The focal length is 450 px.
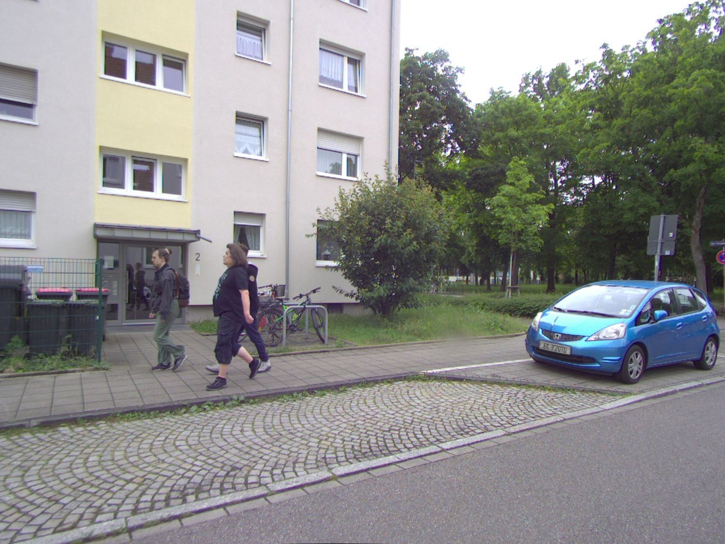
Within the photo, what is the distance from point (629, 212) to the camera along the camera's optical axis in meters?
23.4

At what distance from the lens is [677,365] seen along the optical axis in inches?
325

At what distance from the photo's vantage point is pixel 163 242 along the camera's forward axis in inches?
476

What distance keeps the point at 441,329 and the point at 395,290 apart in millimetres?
1791

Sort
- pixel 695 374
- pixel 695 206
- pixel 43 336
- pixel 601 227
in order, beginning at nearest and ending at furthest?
1. pixel 43 336
2. pixel 695 374
3. pixel 695 206
4. pixel 601 227

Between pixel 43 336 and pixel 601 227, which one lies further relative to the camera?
pixel 601 227

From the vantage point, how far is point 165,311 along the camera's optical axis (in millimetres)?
6152

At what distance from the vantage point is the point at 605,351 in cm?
690

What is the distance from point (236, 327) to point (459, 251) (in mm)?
42857

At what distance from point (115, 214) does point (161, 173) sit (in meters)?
3.36

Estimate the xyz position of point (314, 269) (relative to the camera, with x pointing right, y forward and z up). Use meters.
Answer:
(-1.54, 13.96, 0.07)

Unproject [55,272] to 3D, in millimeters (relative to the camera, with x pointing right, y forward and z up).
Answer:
(-7201, 10072, -3)

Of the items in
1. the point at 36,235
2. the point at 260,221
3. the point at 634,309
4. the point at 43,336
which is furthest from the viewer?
the point at 260,221

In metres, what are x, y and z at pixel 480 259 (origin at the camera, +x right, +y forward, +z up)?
(11.50, 44.51, 1.22)

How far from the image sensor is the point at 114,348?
306 inches

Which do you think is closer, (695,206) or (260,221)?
(260,221)

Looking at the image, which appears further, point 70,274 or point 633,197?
point 633,197

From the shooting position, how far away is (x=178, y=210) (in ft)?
38.3

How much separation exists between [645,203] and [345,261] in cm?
1866

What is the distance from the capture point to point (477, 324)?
11.3 metres

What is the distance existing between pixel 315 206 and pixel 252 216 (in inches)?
87.1

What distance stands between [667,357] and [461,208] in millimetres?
36596

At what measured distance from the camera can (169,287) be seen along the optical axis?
623 centimetres
